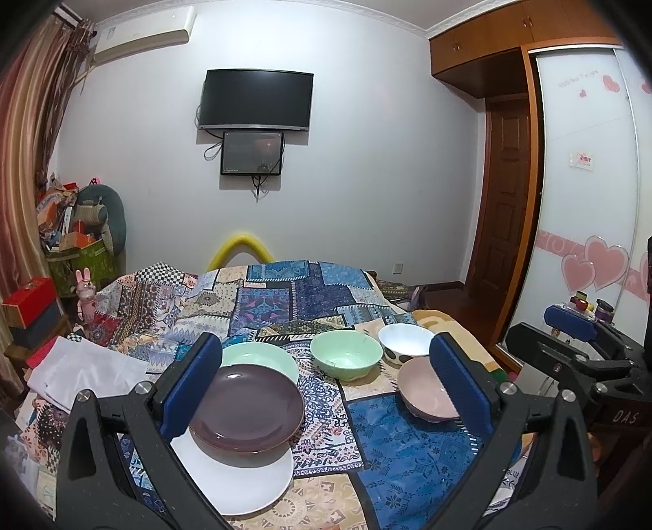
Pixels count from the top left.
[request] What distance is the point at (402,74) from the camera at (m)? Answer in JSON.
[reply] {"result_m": 1.52}
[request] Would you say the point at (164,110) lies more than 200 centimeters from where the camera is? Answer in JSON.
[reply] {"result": false}
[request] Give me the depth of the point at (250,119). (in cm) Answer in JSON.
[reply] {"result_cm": 132}
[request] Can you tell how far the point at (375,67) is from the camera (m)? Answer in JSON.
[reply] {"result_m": 1.45}
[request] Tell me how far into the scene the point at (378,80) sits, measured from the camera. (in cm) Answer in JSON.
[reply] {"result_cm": 149}
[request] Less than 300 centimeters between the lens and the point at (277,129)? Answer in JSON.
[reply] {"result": true}
